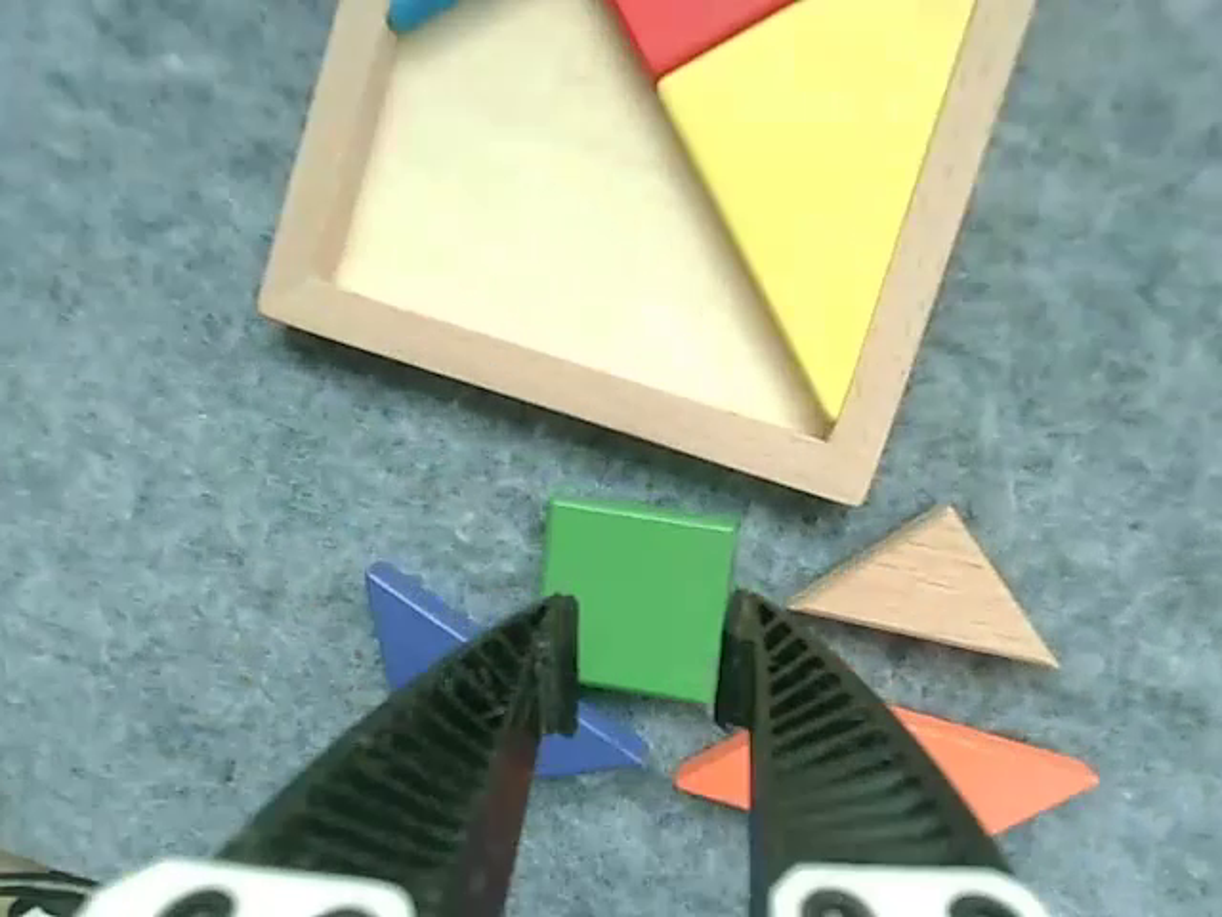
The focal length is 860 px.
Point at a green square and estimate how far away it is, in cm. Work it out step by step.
Location: (640, 575)
Opposite edges: (618, 689), (646, 506)
Apparent size = √((646 - 618)² + (689 - 506)²) = 185 px
Physical size ≈ 3.4 cm
Depth = focal length × physical size / apparent size = 860 × 3.4 / 185 = 15.8 cm
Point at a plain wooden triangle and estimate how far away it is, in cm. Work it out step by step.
Location: (927, 583)
Opposite edges: (920, 639), (950, 507)
Apparent size = √((950 - 920)² + (639 - 507)²) = 135 px
Physical size ≈ 2.4 cm
Depth = focal length × physical size / apparent size = 860 × 2.4 / 135 = 15.3 cm
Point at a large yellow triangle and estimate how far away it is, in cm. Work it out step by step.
Location: (841, 172)
Opposite edges: (681, 137), (905, 212)
Apparent size = √((905 - 681)² + (212 - 137)²) = 236 px
Physical size ≈ 4.2 cm
Depth = focal length × physical size / apparent size = 860 × 4.2 / 236 = 15.3 cm
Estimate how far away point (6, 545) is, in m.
0.183
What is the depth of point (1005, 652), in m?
0.151
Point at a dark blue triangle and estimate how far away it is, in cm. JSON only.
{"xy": [411, 619], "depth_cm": 16.6}
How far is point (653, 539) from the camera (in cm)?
15.7
